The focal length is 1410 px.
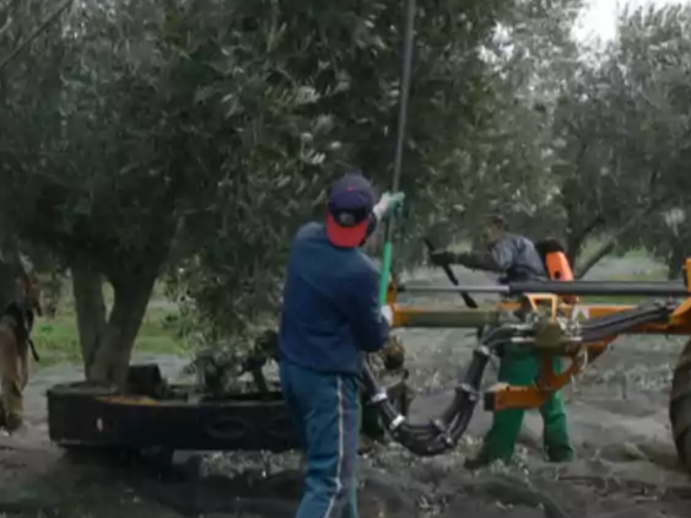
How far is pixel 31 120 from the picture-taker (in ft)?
27.3

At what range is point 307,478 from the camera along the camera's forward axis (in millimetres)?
6257

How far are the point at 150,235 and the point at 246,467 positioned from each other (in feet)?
6.51

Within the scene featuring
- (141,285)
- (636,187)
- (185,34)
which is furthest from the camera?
(636,187)

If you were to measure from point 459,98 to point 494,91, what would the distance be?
51 centimetres

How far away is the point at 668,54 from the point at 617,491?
1325cm

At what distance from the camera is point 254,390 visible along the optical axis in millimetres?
8649

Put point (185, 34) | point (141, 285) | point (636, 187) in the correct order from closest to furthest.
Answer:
1. point (185, 34)
2. point (141, 285)
3. point (636, 187)

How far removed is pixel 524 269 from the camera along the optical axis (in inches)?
397

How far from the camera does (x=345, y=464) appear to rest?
6301 millimetres

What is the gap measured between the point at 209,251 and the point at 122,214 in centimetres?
62

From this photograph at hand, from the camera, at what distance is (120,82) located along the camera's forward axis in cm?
770

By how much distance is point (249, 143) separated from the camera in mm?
7411

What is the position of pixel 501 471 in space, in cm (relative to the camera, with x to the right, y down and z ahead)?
(99, 136, 920)

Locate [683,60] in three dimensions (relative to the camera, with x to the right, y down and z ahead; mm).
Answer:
(4930, -2903, 20801)

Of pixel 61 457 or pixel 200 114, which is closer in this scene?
pixel 200 114

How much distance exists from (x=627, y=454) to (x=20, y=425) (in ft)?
15.7

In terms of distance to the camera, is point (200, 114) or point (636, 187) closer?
point (200, 114)

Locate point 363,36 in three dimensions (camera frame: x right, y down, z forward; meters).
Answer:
(0.10, -1.23, 7.79)

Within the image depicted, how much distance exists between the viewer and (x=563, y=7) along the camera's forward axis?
40.0ft

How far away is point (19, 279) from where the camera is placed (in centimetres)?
972

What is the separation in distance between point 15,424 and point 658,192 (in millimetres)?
12124

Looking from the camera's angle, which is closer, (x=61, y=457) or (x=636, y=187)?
(x=61, y=457)
